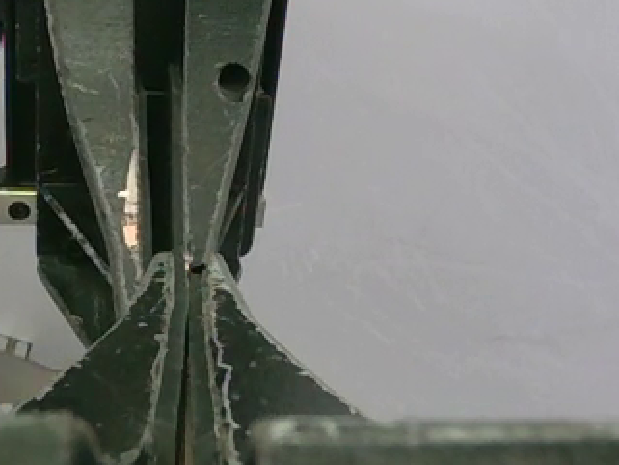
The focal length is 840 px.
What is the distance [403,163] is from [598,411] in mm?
344

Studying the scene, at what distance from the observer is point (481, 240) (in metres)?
0.746

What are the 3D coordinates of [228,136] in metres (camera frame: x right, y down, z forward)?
(-0.018, -0.021, 0.182)

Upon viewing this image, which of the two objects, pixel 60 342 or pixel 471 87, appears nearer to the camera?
pixel 471 87

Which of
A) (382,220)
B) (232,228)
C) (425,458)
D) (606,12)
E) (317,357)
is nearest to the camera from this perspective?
(425,458)

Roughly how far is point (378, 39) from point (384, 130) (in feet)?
0.249

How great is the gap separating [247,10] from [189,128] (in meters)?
0.031

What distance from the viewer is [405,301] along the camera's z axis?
2.509ft

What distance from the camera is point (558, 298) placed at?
787 millimetres

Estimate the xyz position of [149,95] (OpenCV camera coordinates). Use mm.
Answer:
(-36, -31, 185)

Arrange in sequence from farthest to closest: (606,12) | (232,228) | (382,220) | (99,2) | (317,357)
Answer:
1. (317,357)
2. (382,220)
3. (606,12)
4. (232,228)
5. (99,2)

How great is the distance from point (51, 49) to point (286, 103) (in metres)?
0.471

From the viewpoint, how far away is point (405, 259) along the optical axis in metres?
0.743

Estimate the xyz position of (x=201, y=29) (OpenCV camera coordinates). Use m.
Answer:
(-0.024, -0.045, 0.182)

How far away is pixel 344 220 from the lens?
715mm

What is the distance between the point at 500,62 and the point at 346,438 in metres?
0.668

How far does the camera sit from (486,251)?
0.753m

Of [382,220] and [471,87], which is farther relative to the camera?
[382,220]

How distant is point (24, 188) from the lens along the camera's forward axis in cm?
22.2

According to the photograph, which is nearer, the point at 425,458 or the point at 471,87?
the point at 425,458

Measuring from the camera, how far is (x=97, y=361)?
3.68 inches

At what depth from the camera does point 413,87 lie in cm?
66.8

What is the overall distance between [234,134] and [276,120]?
48.4cm
